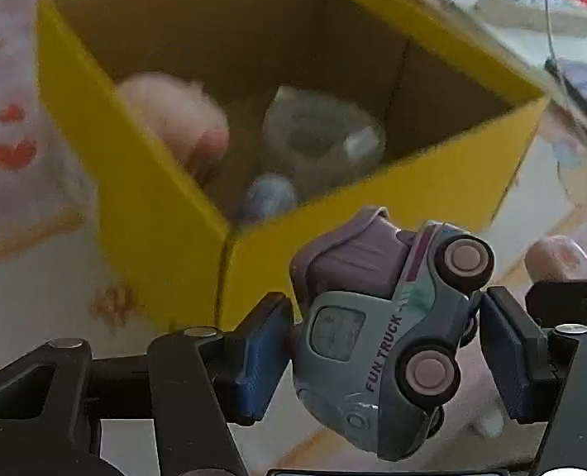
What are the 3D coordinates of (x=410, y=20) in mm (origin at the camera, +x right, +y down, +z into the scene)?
(82, -156, 420)

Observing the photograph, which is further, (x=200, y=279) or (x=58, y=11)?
(x=58, y=11)

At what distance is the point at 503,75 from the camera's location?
37.7 centimetres

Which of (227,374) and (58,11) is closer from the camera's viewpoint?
(227,374)

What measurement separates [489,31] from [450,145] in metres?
0.437

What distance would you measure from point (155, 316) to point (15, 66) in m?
0.294

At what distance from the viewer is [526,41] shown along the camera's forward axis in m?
0.676

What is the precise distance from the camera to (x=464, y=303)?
0.134 meters

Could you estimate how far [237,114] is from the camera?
486mm

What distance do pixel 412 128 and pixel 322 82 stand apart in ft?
0.327

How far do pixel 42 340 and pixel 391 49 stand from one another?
1.034ft

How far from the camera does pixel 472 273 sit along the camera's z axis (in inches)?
5.37

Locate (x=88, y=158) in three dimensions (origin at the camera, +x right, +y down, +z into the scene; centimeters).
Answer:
(-11.6, -4.1, 33.1)

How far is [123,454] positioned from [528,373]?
23.6cm

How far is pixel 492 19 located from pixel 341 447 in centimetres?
58.1

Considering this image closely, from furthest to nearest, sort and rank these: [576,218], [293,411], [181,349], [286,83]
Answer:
[286,83] > [576,218] > [293,411] > [181,349]

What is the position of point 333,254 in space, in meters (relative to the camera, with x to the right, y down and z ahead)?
(0.010, 0.004, 0.149)

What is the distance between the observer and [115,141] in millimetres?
289

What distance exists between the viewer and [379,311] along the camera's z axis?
13.4 cm

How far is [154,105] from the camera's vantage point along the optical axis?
34.0 cm

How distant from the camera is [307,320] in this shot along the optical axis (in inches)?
5.46

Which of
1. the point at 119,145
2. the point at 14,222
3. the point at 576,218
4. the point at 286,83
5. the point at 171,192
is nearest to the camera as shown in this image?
the point at 171,192

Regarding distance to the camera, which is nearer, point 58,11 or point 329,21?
point 58,11
